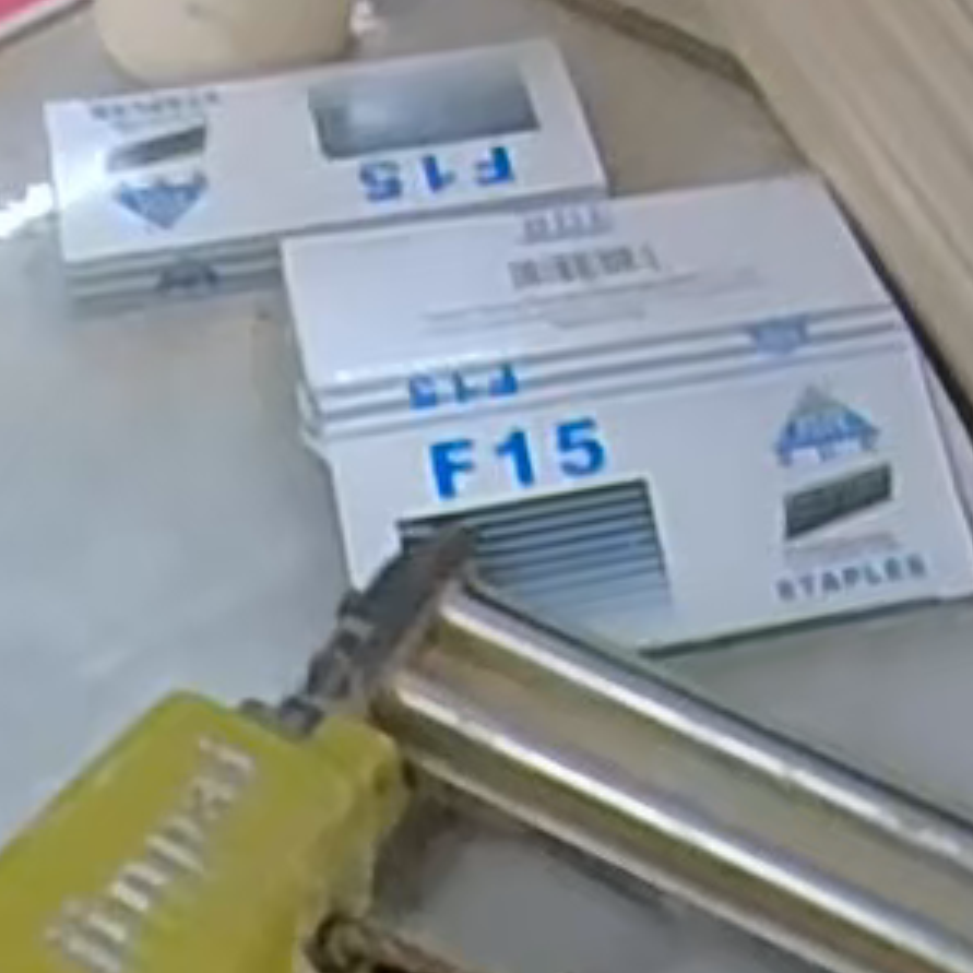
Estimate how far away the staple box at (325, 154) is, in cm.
50.6
